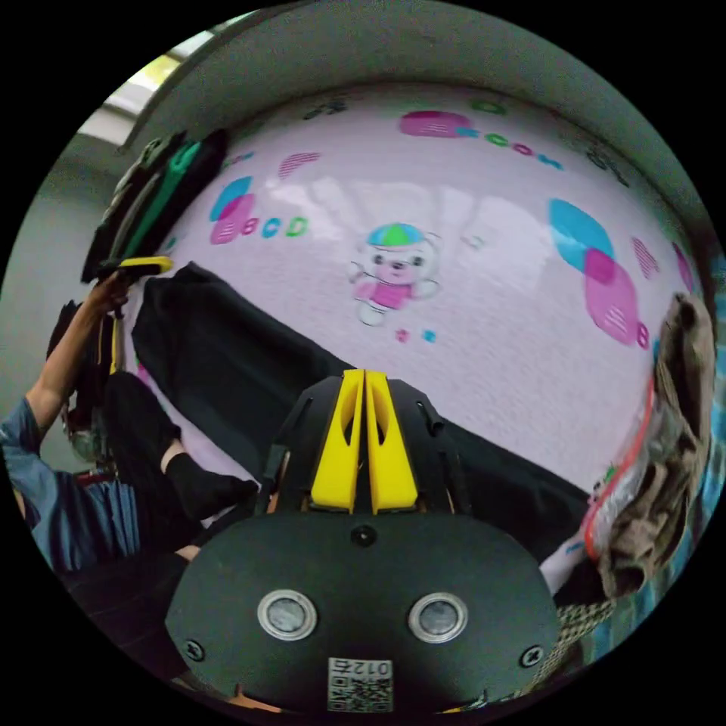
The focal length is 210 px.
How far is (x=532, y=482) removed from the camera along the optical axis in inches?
8.07

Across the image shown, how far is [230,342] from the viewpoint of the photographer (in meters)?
0.326

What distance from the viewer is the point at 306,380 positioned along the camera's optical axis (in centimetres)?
28.3

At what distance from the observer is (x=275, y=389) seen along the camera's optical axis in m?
0.301

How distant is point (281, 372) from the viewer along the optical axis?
29.6cm

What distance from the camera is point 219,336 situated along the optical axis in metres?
0.334

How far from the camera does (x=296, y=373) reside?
28.8 centimetres

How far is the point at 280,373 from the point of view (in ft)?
0.973

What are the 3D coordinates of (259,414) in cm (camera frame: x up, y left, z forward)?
(-7.1, 16.7, 31.1)

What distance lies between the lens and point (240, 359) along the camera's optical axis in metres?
0.320
